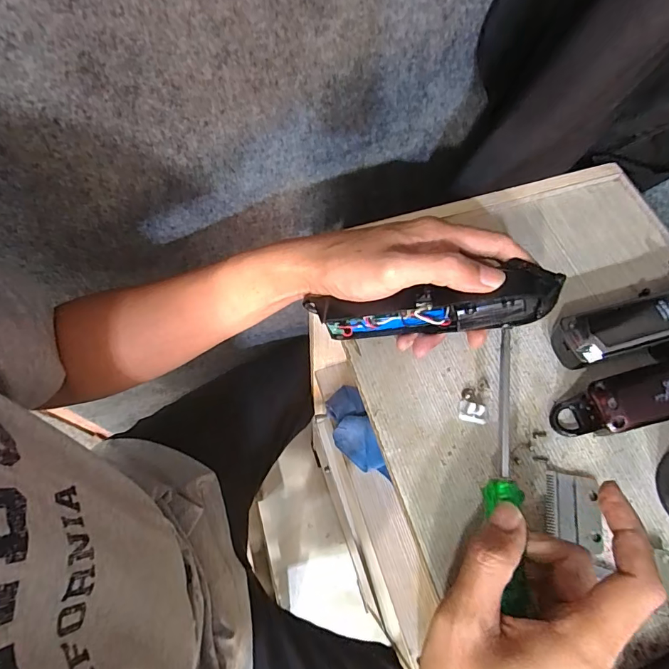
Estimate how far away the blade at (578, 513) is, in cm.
28.1
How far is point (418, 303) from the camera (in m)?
0.28
